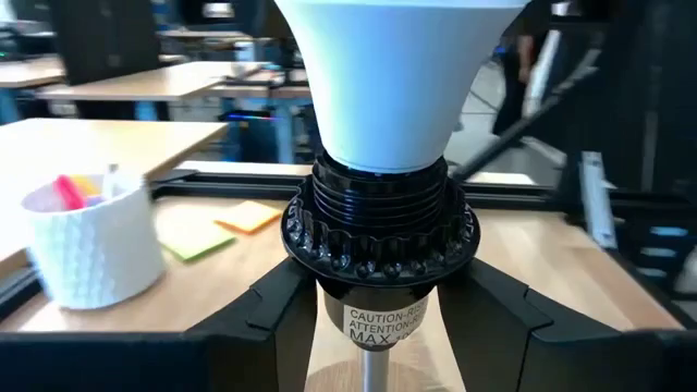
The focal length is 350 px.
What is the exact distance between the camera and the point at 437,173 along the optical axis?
0.084 meters

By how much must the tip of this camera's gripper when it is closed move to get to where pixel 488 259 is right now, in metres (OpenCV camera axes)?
(0.180, 0.065, 0.376)

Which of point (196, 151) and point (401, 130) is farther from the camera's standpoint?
point (196, 151)

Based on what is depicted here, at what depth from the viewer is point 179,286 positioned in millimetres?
424

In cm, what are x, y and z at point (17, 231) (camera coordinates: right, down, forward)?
(-54.5, 5.4, 57.1)

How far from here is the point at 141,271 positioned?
1.315 ft

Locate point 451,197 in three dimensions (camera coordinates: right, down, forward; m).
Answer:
(0.026, 0.000, 0.091)

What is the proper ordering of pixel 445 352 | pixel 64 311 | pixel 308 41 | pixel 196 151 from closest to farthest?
1. pixel 308 41
2. pixel 445 352
3. pixel 64 311
4. pixel 196 151

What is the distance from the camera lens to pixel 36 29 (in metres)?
3.139

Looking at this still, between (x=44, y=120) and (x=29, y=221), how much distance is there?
1232 mm

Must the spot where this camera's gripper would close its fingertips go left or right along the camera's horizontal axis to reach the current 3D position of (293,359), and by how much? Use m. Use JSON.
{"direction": "left", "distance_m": 0.022}

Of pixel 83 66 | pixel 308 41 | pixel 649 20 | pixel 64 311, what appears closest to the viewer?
pixel 308 41

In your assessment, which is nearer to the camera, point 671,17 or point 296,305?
point 296,305

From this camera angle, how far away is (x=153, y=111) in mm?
2102

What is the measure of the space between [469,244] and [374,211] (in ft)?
0.091

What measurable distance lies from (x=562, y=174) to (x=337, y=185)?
24.36 inches

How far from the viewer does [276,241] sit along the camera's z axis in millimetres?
522

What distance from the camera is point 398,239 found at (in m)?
0.080

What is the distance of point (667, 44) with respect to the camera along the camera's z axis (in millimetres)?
511

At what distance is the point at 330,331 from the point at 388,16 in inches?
13.92

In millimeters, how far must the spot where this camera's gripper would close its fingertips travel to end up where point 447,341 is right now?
291

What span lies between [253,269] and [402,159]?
16.45 inches

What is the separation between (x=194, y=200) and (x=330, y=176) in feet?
2.037

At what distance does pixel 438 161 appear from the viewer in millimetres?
85

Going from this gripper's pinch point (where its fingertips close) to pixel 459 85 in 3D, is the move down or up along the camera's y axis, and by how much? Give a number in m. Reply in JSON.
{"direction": "up", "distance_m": 0.041}

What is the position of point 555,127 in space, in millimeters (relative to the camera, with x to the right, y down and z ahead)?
(329, -113, 561)

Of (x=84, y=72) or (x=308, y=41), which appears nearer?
(x=308, y=41)
